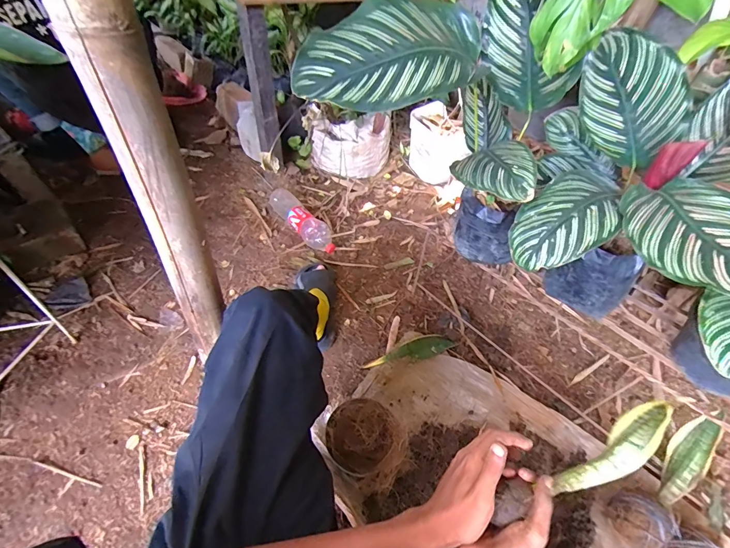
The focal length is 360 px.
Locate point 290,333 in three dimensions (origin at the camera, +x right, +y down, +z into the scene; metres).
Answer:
(-0.100, 0.079, 0.488)

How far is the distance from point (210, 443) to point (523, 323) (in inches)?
35.39

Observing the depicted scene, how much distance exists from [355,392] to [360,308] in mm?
264

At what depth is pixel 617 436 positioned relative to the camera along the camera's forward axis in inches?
18.38

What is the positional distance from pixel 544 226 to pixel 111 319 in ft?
3.467

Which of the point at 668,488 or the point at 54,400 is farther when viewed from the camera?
the point at 54,400

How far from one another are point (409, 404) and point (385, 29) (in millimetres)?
750

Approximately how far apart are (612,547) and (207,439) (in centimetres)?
79.9

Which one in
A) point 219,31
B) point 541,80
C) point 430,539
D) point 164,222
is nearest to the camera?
point 430,539

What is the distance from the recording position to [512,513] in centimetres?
38.7

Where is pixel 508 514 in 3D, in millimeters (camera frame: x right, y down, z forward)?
(153, 256, 387)

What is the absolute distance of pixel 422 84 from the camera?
0.480 m

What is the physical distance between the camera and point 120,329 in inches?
37.95

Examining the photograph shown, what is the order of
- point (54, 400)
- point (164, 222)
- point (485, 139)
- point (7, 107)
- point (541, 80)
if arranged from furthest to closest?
point (7, 107) > point (54, 400) > point (485, 139) > point (541, 80) > point (164, 222)

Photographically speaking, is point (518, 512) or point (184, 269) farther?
point (184, 269)

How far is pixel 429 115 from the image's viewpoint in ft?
4.699

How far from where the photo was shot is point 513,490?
39.6 cm

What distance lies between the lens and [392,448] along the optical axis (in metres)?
0.676

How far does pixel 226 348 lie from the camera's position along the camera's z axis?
47.5cm

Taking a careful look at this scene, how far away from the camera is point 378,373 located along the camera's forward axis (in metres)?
0.918

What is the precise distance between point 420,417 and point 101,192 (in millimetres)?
1315

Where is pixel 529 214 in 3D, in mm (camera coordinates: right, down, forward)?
(261, -95, 578)

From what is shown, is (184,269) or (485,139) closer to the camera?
(184,269)
